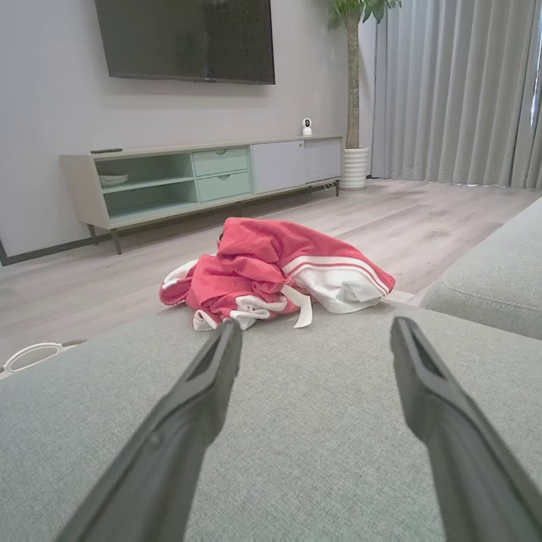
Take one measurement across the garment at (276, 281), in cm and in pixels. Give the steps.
Physical span ≈ 11.7 cm
Edge pixels: (276, 220), (277, 315)
Span in pixels = √((277 − 276)² + (315 − 220)²) = 95 px
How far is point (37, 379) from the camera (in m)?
0.367
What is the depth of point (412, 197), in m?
3.029
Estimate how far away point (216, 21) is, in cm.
229.0
